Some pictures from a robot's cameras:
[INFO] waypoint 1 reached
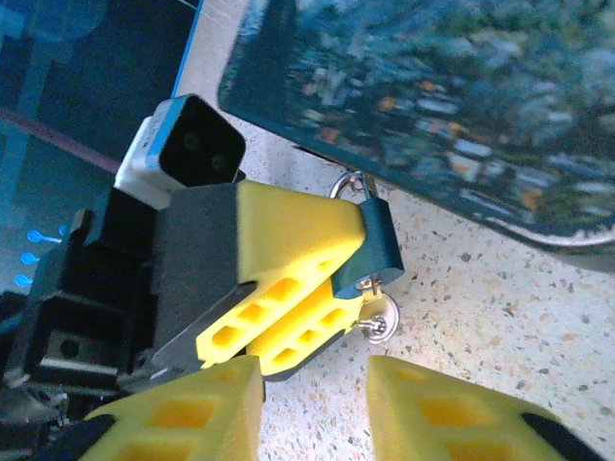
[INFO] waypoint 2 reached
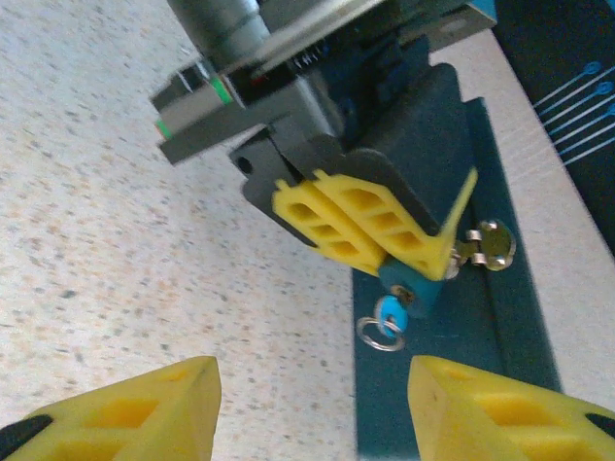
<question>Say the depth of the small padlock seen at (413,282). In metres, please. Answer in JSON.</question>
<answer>{"result_m": 0.131}</answer>
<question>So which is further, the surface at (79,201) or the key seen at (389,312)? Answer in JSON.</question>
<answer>{"result": "surface at (79,201)"}</answer>
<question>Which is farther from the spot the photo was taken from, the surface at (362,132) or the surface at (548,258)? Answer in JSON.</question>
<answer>{"result": "surface at (548,258)"}</answer>
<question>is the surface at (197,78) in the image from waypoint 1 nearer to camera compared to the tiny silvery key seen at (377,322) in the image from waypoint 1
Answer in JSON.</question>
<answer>{"result": false}</answer>
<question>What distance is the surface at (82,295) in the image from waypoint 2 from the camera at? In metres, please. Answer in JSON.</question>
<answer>{"result_m": 0.173}</answer>
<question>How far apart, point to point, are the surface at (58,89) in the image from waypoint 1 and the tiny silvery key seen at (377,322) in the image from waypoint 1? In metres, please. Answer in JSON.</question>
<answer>{"result_m": 0.649}</answer>
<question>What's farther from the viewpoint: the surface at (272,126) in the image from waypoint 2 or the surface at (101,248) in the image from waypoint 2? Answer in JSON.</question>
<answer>{"result": "surface at (101,248) in the image from waypoint 2"}</answer>
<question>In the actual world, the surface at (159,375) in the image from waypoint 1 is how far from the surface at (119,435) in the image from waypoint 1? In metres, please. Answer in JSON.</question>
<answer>{"result_m": 0.060}</answer>
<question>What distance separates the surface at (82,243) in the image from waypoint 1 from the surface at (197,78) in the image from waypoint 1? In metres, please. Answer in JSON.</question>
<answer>{"result_m": 0.441}</answer>
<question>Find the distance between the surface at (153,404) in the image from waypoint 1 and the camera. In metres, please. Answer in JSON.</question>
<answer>{"result_m": 0.069}</answer>
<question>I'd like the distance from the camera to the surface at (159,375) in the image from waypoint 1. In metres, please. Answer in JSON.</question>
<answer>{"result_m": 0.116}</answer>
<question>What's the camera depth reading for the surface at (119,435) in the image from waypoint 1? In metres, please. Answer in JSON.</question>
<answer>{"result_m": 0.060}</answer>
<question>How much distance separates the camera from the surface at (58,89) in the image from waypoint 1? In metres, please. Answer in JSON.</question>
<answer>{"result_m": 0.587}</answer>
